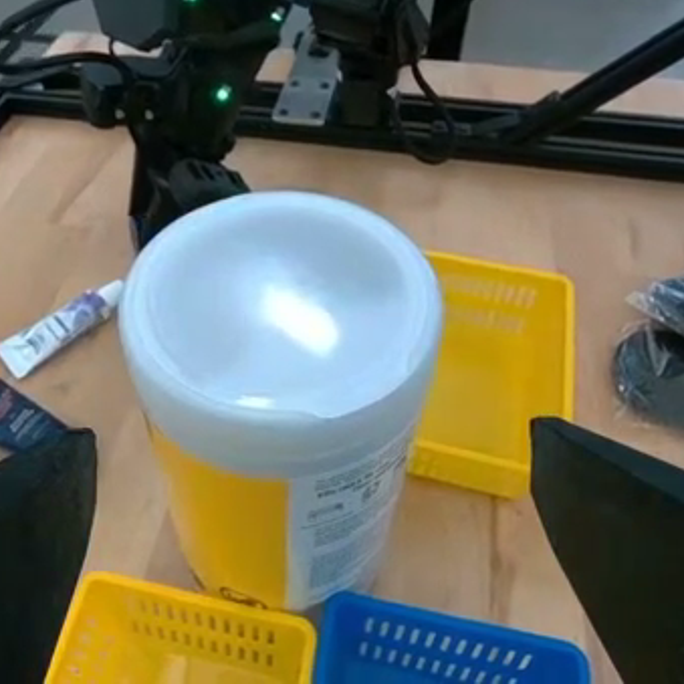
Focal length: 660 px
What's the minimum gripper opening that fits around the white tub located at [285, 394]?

That'd be about 8.9 cm.

